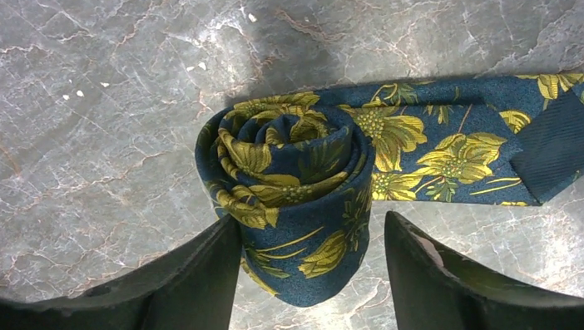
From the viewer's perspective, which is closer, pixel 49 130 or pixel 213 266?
pixel 213 266

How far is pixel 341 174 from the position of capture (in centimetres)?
12.3

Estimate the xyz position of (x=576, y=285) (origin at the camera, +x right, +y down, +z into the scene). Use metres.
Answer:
(0.184, 0.078, 0.216)

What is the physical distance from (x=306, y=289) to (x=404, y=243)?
4.3cm

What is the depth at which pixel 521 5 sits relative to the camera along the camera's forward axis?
0.15 meters

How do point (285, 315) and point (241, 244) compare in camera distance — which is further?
point (285, 315)

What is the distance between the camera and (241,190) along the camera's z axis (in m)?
0.12

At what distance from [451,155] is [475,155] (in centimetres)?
1.0

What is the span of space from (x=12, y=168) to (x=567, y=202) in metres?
0.30

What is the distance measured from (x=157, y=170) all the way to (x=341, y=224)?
11.3cm

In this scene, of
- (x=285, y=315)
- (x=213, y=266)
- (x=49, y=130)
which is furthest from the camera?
(x=285, y=315)

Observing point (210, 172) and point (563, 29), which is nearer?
point (210, 172)

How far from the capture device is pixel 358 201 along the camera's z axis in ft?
0.41

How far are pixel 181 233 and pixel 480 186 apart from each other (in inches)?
6.51

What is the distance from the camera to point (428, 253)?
9.4 centimetres

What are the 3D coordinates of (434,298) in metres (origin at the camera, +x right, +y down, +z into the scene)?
(0.034, 0.032, 0.083)

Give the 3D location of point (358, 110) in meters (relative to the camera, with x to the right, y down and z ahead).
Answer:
(0.031, -0.025, 0.165)

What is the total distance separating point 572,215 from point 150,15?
0.797ft

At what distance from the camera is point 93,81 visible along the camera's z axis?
17.3 cm

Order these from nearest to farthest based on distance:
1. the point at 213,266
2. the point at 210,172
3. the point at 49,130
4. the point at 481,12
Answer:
the point at 213,266 < the point at 210,172 < the point at 481,12 < the point at 49,130

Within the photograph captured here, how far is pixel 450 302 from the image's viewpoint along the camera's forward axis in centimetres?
7.3

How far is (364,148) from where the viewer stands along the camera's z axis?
129mm

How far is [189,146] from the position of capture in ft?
0.61
